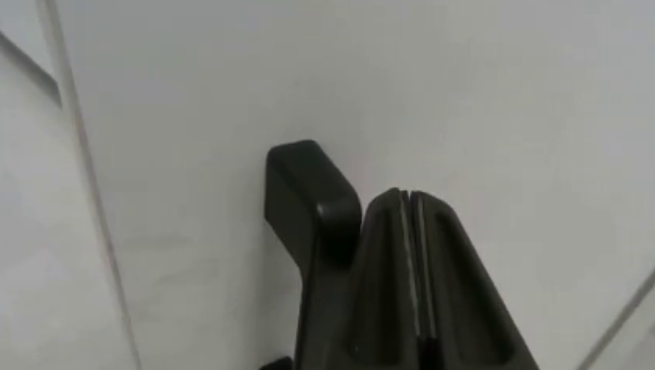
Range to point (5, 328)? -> 84.3 cm.
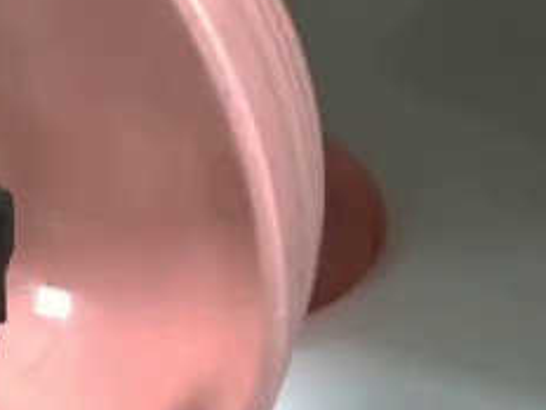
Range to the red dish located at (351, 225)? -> 41.7 cm.
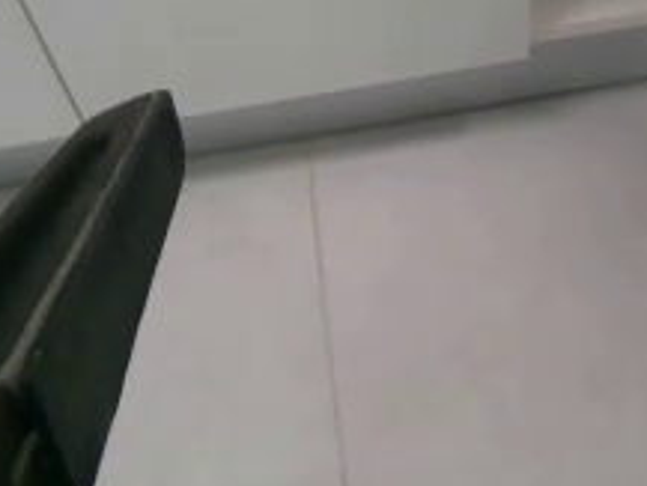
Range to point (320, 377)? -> 81.2 cm.
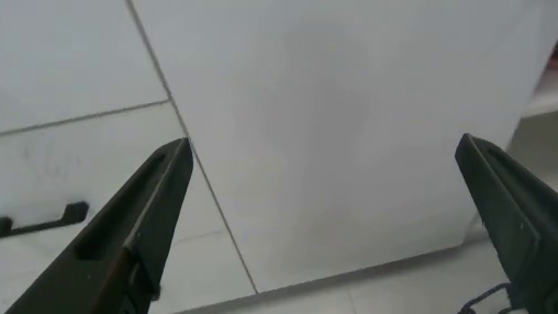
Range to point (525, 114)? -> 45.1 cm.
